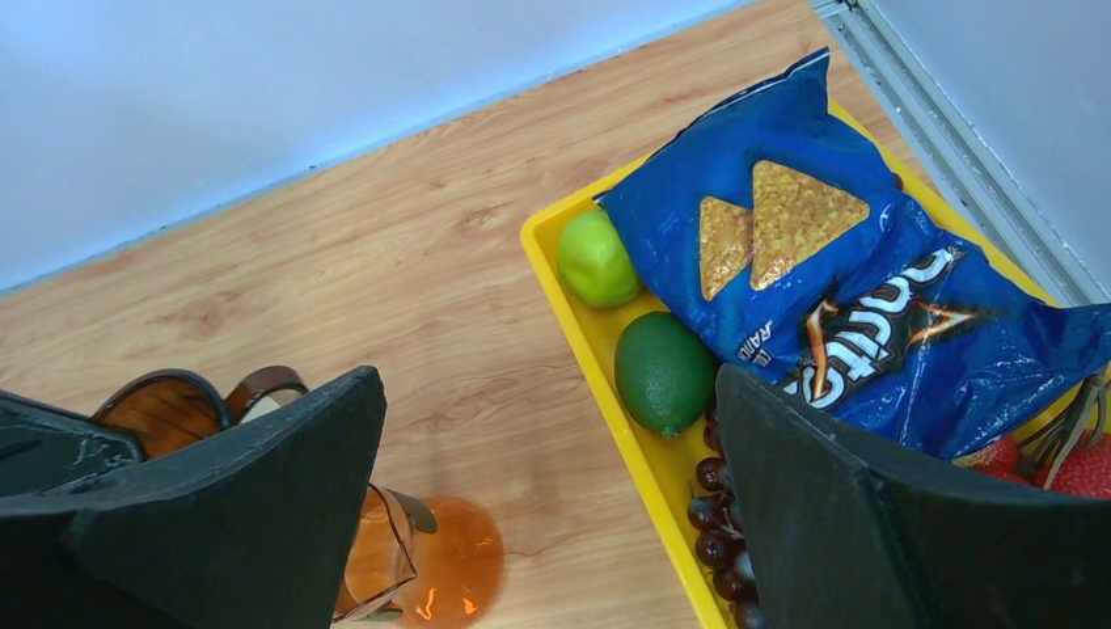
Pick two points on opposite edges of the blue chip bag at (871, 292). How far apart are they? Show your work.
Actual size ≈ 23.6 cm
Edges: (689, 127), (1017, 424)
Apparent size = √((1017 − 689)² + (424 − 127)²) = 442 px
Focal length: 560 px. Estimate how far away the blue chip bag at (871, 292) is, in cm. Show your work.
Depth = focal length × actual size ÷ apparent size = 560 × 23.6 ÷ 442 = 29.9 cm
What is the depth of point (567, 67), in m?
0.615
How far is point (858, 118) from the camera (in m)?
0.458
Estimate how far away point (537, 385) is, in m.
0.440
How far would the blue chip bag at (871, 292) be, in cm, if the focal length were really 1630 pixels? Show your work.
Depth = focal length × actual size ÷ apparent size = 1630 × 23.6 ÷ 442 = 87.0 cm
